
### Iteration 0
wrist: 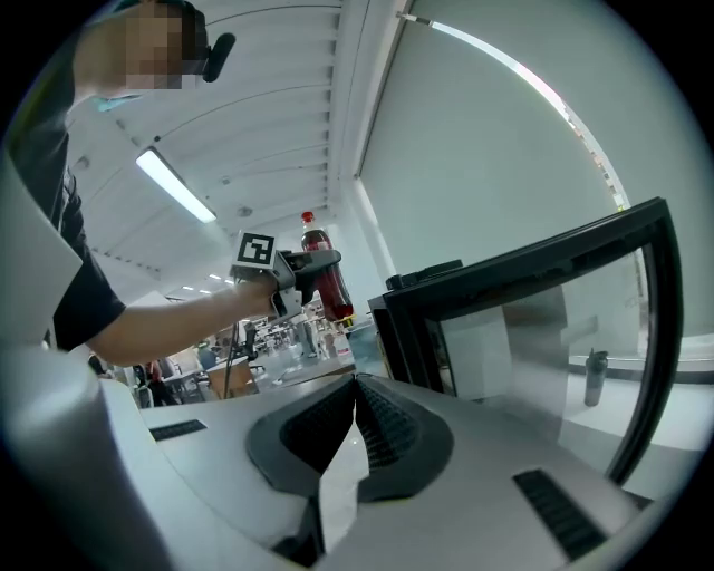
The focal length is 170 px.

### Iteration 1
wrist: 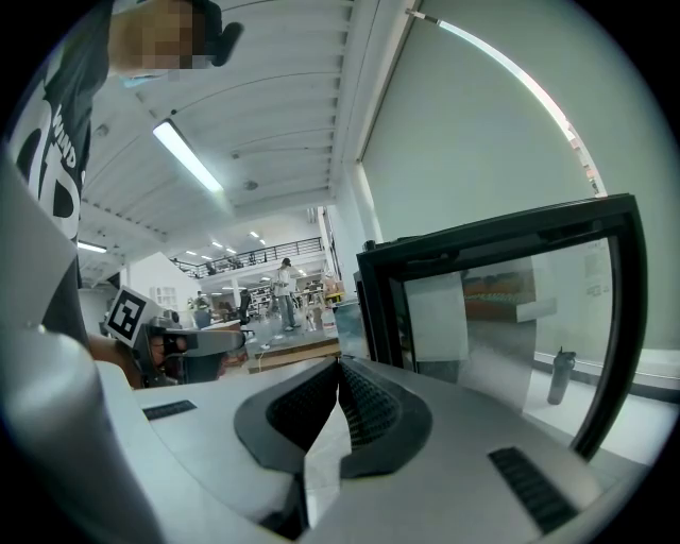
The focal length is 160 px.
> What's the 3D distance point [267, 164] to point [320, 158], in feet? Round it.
About 3 ft apart.
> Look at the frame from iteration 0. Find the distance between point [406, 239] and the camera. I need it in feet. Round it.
5 ft from the camera.
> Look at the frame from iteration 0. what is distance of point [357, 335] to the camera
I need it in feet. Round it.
6 ft, roughly.
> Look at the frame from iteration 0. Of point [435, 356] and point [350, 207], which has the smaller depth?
Point [435, 356] is closer to the camera.
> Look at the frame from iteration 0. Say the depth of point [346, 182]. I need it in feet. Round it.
It's roughly 7 ft from the lens.
